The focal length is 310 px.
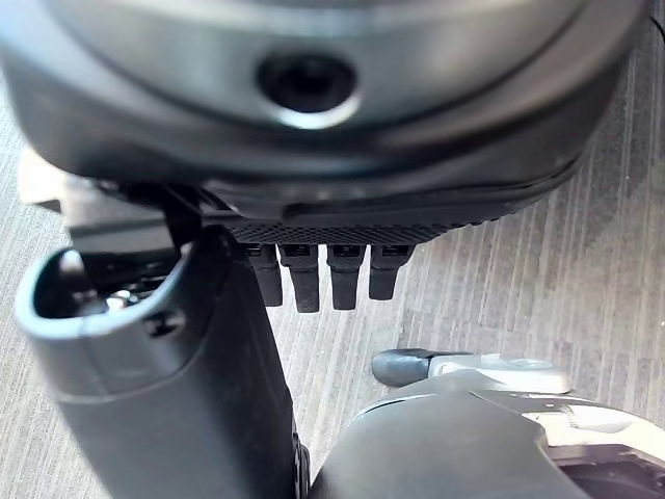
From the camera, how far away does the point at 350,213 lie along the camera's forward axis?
0.072 m

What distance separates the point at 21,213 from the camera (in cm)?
61.0

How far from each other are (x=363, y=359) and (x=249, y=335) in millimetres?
509

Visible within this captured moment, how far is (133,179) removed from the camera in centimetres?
5.5

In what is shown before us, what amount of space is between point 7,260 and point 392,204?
83.1 cm

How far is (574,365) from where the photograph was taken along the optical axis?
0.547 metres

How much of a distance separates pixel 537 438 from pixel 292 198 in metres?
0.128

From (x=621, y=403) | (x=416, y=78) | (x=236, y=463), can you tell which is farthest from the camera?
(x=621, y=403)

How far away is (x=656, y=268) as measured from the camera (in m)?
0.582

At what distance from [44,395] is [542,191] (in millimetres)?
805

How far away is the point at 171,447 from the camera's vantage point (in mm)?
63

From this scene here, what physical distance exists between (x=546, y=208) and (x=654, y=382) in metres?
0.368

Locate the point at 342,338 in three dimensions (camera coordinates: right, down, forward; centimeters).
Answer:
(1.8, 13.8, 55.6)

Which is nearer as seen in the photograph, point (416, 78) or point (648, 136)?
point (416, 78)

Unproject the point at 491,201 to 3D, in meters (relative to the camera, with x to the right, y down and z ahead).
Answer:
(0.035, -0.013, 0.069)

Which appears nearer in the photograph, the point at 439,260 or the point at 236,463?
the point at 236,463

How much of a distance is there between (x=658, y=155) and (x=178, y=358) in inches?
35.04

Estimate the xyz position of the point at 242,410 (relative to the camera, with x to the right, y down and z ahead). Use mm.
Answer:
(-20, 33, 70)

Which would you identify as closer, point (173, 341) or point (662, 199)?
point (173, 341)

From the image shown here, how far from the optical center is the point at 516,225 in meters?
0.572

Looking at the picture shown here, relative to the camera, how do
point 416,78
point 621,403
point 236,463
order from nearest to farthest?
point 416,78 → point 236,463 → point 621,403

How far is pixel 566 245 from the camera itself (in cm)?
57.3

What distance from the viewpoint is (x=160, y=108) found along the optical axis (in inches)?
1.78
